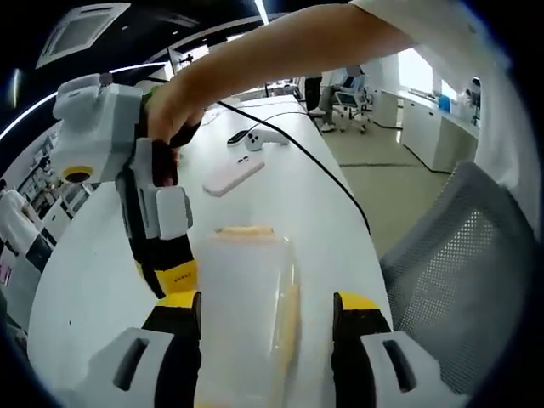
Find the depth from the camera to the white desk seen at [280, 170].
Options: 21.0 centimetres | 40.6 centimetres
40.6 centimetres

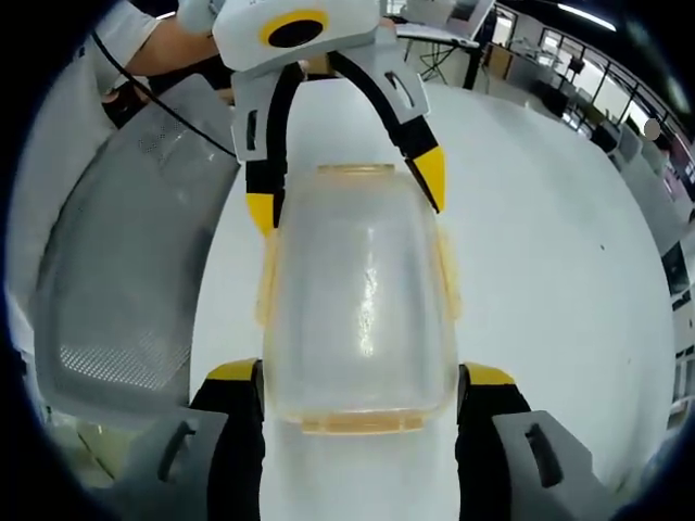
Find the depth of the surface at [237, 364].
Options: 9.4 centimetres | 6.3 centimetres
9.4 centimetres

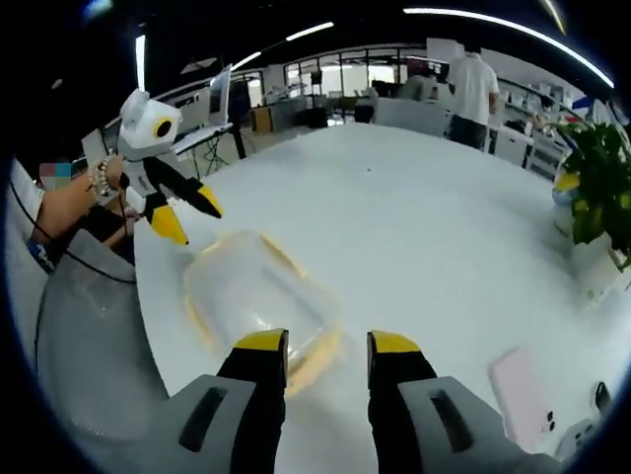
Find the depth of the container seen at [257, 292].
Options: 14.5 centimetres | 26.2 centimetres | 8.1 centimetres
26.2 centimetres

